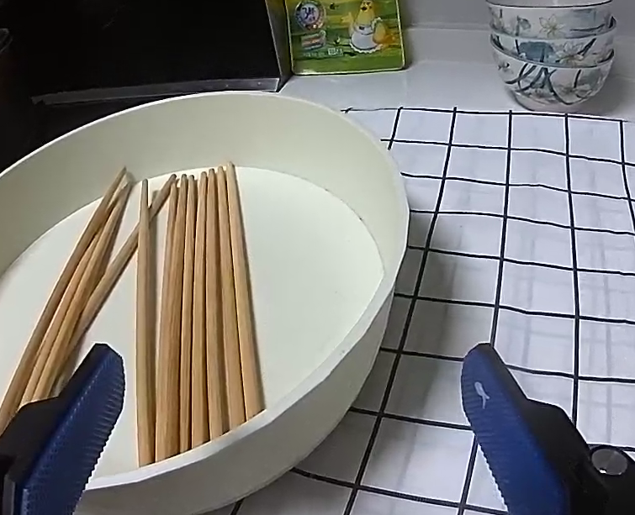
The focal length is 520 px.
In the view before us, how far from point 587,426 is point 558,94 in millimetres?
290

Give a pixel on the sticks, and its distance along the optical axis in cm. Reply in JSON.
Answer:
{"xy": [198, 303], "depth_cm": 26.9}

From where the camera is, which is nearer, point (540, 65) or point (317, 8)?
point (540, 65)

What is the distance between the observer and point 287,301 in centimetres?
27.3

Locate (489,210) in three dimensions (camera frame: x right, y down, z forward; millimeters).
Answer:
(116, -31, 334)

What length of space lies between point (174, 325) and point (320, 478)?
0.108 m

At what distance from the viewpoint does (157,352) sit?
253 mm

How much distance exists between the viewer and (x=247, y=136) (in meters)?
0.355

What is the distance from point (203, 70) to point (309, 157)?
0.295 metres

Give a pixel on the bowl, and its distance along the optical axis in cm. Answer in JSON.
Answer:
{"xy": [374, 178], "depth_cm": 27.4}

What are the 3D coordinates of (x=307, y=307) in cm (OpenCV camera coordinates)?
(-0.5, 2.6, 26.7)

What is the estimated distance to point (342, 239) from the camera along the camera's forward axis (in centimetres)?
30.1

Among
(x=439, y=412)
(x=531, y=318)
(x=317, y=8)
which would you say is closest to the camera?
(x=439, y=412)

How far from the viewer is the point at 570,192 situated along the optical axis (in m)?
0.337

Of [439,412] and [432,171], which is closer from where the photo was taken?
[439,412]

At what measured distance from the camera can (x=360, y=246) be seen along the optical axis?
0.966ft

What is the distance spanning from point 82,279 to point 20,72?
23.3 cm

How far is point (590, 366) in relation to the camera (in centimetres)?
23.7

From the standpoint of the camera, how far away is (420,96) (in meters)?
0.480
